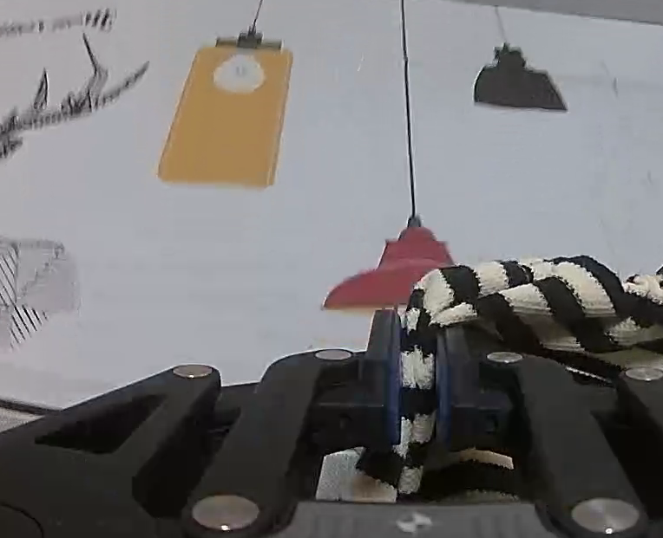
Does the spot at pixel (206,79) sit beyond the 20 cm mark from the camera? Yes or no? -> yes
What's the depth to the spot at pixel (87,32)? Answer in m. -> 0.376 m
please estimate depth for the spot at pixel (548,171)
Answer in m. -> 0.319 m
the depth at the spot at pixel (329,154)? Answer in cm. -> 32.1 cm
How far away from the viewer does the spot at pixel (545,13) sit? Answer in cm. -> 41.2 cm
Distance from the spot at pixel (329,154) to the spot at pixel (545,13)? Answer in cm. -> 21.3 cm
